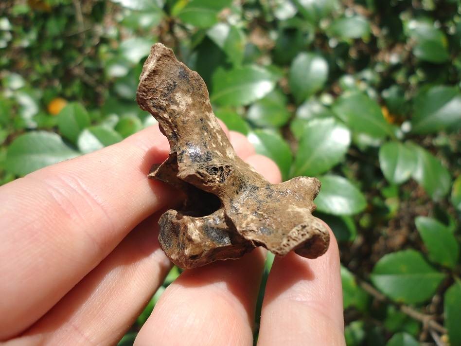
In this image, the depth of the green leaf at (x=406, y=277) is roughly 280 mm.
Looking through the camera, the twig at (x=405, y=309) is about 323 mm away.
The distance of the green leaf at (x=406, y=277) from the twig at (x=405, y=309) is about 56 mm.
Between the surface at (x=439, y=245) and the surface at (x=8, y=121), the one that comes first in depth is the surface at (x=439, y=245).
The distance from the camera to the surface at (x=52, y=181) is 224 mm.
